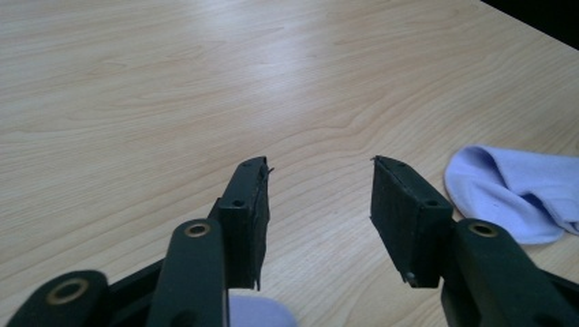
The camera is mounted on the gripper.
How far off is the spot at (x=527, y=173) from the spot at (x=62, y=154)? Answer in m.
0.342 m
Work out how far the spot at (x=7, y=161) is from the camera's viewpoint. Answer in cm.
20.2 cm
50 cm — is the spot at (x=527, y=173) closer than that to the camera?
yes
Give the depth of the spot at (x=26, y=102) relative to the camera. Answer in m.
0.236 m
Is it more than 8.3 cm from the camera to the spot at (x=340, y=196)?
yes
